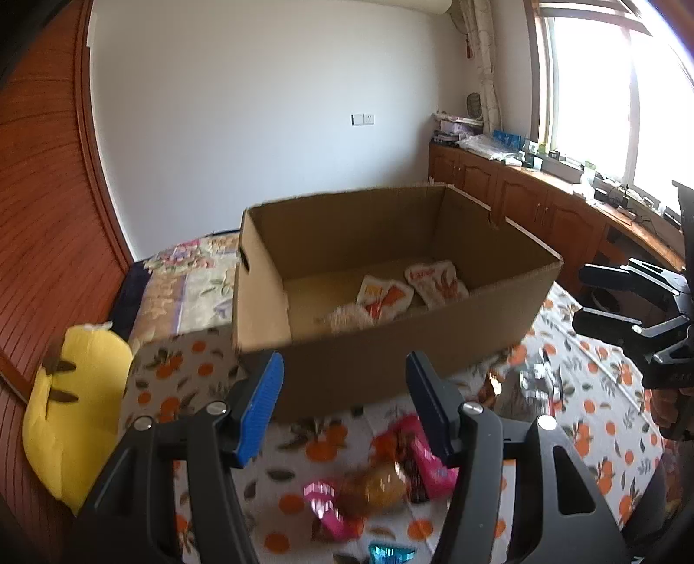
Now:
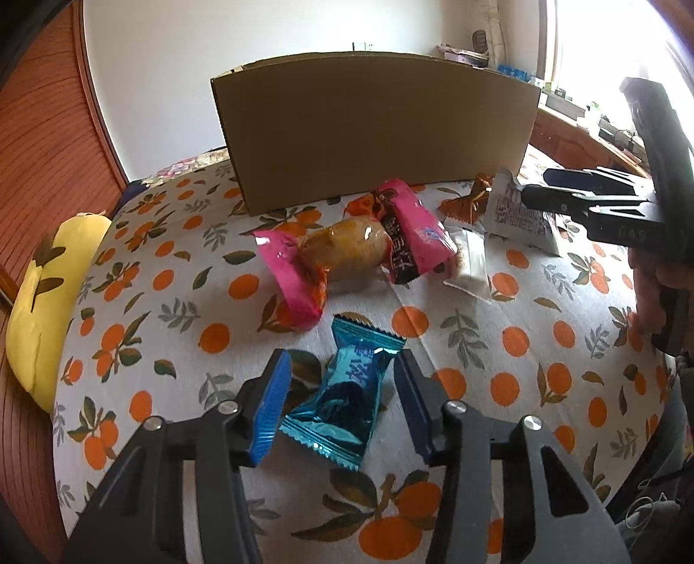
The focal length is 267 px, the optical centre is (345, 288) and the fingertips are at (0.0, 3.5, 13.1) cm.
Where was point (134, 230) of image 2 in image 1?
[158, 402]
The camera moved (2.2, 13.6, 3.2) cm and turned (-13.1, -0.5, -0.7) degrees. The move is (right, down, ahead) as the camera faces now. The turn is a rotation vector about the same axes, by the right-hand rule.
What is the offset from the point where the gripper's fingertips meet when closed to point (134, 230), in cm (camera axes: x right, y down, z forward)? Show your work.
Match in image 1: (158, 402)
Lens distortion: too large to triangulate
Depth by eye ≈ 22.2 cm
Right of the camera ≈ -23.3 cm
Down from the camera ≈ -6.4 cm
Offset = (right, down, depth) - fingertips = (-23.3, -6.4, 22.2) - (0.0, 3.5, 13.1) = (-23.3, -9.9, 9.1) cm
Is that point where the fingertips would close? no
